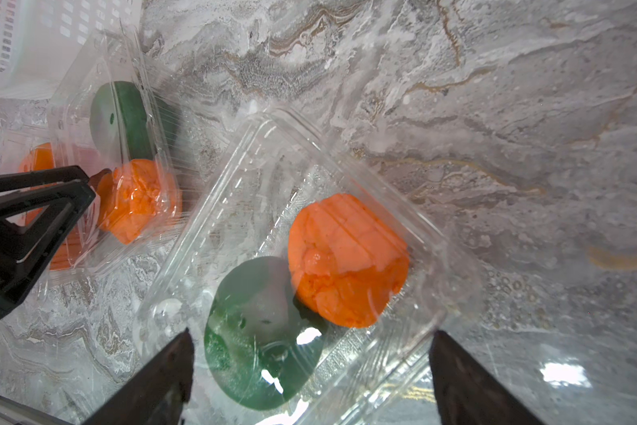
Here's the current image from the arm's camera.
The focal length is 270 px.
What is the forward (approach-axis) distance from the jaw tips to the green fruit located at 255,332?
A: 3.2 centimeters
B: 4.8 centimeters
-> A
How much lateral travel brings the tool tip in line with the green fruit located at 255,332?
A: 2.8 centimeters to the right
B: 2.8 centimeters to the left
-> B
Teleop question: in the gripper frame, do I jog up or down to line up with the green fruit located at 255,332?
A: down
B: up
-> A
